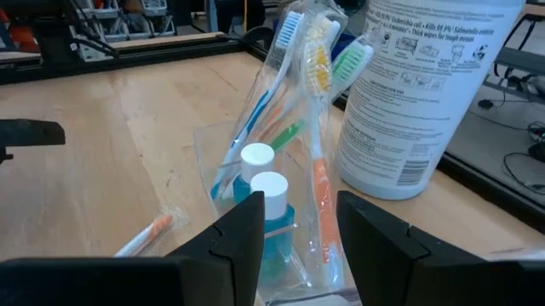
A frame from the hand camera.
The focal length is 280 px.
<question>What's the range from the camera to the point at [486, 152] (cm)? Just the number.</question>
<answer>185.2</answer>
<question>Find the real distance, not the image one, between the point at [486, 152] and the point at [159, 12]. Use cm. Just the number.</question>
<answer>242.4</answer>
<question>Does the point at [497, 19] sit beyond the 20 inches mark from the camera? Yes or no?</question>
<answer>no</answer>
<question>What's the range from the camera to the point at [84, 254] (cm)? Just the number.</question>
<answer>22.1</answer>
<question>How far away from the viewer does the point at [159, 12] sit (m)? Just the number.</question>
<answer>1.880</answer>
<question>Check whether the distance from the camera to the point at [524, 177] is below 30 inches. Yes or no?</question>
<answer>no</answer>
